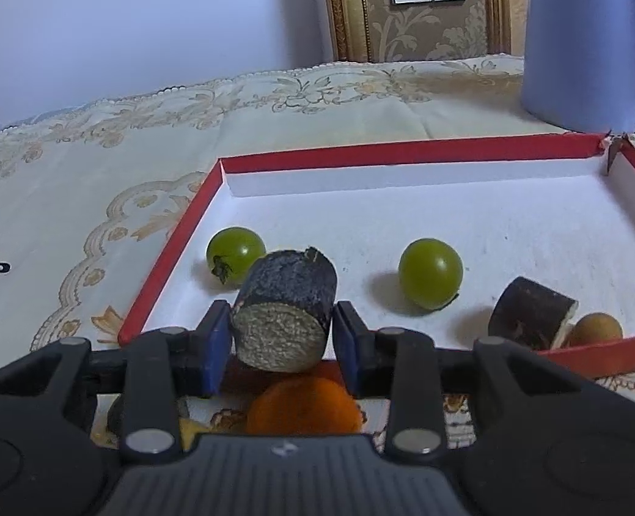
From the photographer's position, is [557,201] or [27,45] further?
[27,45]

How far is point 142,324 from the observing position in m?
0.219

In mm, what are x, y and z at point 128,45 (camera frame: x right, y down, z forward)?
(-391, -435, 815)

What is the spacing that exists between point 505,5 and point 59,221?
0.944 meters

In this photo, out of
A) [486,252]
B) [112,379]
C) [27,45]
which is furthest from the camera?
[27,45]

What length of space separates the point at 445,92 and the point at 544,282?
1.085 feet

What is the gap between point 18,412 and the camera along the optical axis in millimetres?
61

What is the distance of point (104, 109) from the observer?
0.607 m

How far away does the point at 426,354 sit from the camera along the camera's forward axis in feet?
0.307

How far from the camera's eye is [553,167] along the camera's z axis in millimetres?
314

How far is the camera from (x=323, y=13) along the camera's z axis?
81.8 centimetres

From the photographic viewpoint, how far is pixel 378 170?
331 millimetres

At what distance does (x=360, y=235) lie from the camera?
0.970ft

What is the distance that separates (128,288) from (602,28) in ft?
1.477

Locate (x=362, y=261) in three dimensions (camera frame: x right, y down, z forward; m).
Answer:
(0.027, 0.003, 0.275)

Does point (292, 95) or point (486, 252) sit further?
point (292, 95)

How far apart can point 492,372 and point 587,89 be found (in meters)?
0.400

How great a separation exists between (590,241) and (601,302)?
0.056m

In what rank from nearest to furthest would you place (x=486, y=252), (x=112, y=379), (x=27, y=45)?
(x=112, y=379) < (x=486, y=252) < (x=27, y=45)

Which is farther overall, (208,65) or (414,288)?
(208,65)

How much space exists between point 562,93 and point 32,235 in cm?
51.6

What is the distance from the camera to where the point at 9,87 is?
0.790 m

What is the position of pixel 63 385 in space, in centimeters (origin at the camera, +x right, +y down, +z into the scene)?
(-4.6, 2.5, 7.3)
